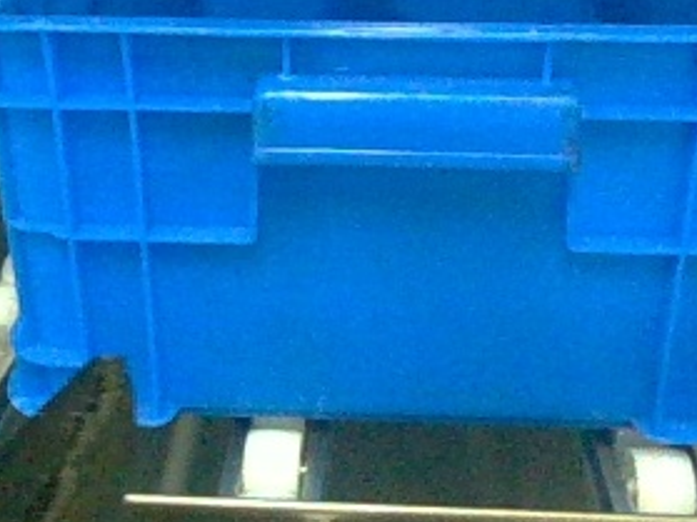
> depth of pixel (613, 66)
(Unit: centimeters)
31.0 cm
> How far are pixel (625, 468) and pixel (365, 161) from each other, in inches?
7.1 in
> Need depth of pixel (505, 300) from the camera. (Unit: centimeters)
35.6 cm
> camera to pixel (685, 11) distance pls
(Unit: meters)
0.556 m
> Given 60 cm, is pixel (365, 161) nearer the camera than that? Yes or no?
Yes
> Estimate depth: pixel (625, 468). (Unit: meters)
0.400 m
